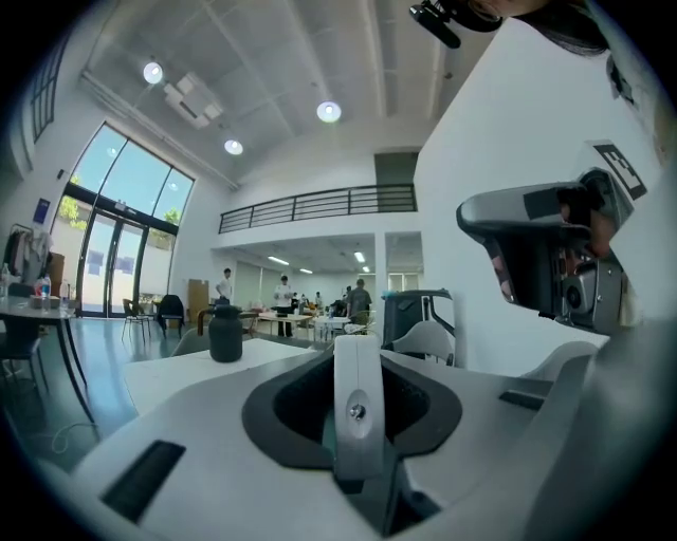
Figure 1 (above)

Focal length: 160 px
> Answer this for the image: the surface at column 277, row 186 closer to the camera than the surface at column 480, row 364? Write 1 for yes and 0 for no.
0
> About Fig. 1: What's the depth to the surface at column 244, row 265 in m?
5.84 metres
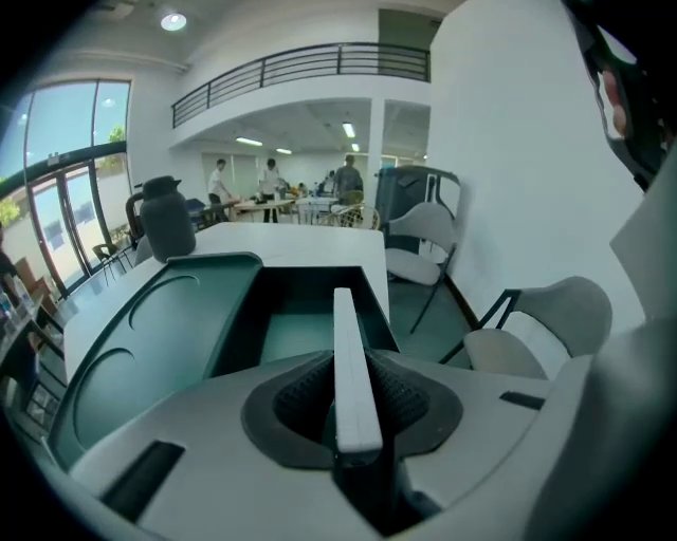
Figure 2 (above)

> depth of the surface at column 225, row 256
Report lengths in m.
0.16 metres
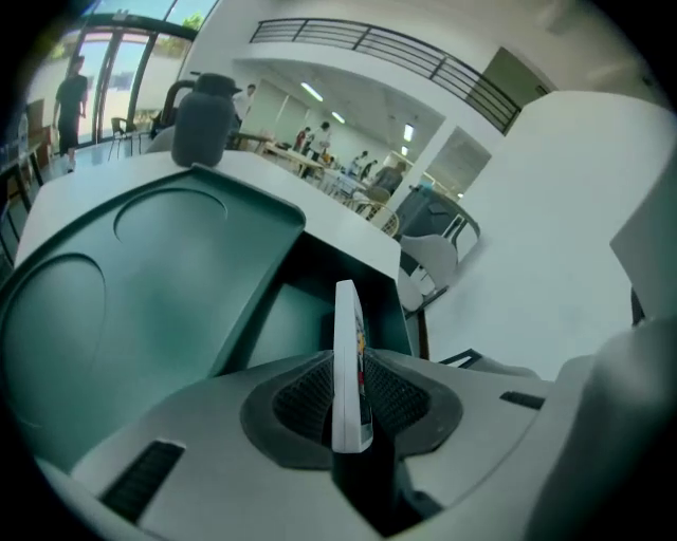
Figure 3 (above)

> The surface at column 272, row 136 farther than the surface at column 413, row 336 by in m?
2.99 metres
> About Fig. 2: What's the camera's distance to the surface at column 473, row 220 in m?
1.17 metres
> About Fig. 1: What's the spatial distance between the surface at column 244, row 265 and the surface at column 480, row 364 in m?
7.15 metres
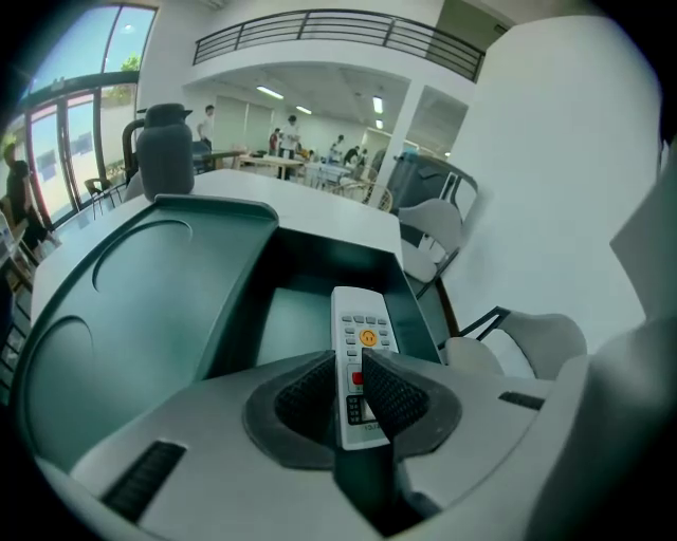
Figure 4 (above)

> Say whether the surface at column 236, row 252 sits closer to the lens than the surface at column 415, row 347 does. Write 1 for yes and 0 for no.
1
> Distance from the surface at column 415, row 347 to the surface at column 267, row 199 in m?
0.42 metres
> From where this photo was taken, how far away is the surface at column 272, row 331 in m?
0.13 metres
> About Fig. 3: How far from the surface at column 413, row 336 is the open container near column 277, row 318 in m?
1.64 metres
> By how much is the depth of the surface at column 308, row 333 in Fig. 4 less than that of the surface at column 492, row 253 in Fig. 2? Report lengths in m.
0.80 metres
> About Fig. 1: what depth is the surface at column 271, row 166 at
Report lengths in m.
4.53 metres
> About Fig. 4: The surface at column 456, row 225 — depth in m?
0.97 metres
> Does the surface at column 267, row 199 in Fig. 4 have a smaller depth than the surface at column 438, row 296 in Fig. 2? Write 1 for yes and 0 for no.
1
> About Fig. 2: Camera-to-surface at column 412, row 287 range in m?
1.62 metres
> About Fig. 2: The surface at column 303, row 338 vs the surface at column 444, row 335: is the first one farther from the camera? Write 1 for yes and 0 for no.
0
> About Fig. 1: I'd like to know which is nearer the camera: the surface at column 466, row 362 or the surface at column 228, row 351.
the surface at column 228, row 351
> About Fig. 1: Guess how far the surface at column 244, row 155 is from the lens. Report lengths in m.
4.50 metres
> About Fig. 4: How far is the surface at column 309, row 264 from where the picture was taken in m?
0.18 metres
